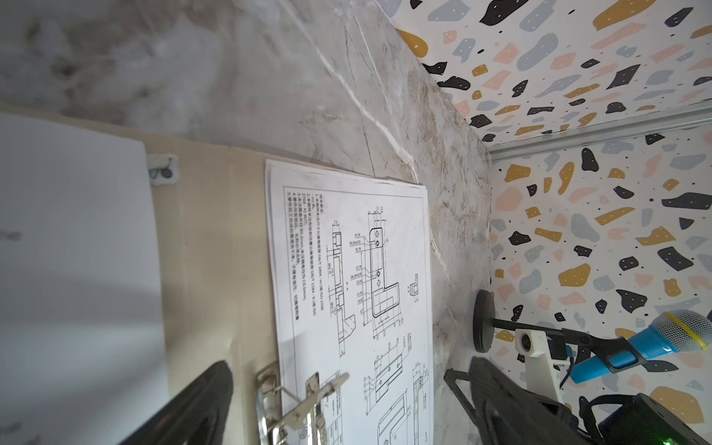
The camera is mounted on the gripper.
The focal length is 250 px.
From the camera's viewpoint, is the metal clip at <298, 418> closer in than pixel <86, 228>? nope
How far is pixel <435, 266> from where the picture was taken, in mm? roughly 325 mm
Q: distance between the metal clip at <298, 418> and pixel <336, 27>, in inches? roughly 9.7 in
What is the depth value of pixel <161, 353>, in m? roughly 0.098 m
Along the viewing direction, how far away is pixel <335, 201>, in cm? roughly 17.5 cm
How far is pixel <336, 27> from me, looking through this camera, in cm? roughly 18.0 cm
